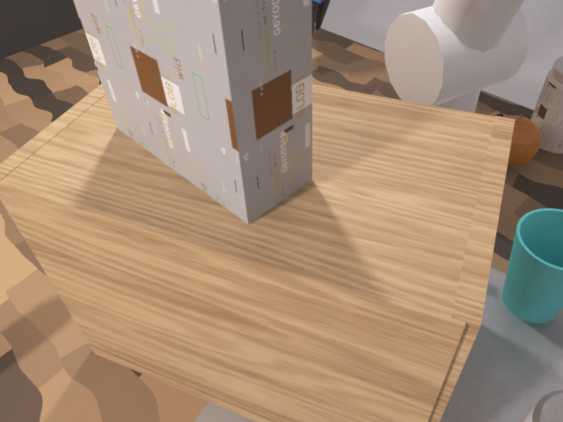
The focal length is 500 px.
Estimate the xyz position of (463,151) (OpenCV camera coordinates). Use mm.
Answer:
(135, -44, 367)

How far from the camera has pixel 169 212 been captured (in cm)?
33.5

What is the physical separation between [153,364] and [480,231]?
34.2 cm

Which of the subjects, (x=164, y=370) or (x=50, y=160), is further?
(x=164, y=370)

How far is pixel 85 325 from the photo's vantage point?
49.7cm

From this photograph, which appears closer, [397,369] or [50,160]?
[397,369]

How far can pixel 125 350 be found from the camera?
49.9 centimetres

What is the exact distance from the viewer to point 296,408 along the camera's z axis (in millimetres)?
424

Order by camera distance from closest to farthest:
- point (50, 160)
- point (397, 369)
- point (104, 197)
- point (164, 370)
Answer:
1. point (397, 369)
2. point (104, 197)
3. point (50, 160)
4. point (164, 370)

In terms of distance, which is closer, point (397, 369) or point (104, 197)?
point (397, 369)

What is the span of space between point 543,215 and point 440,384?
300mm

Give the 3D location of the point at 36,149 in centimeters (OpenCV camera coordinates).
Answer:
(-19.4, -4.9, 39.3)

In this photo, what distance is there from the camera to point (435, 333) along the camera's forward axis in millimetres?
277

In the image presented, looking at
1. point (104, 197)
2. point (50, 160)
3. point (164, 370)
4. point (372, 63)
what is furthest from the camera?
point (372, 63)

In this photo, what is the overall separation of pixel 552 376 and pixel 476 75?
329 millimetres

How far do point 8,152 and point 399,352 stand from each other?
2.494 ft

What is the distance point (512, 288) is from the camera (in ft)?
1.76

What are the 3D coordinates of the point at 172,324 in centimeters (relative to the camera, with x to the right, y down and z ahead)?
(-9.0, 9.4, 41.1)

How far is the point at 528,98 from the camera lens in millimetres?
2001

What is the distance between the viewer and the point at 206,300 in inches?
14.10

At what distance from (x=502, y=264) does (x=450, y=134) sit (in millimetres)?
295

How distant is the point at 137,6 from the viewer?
27.7 centimetres

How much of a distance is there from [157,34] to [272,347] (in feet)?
0.75
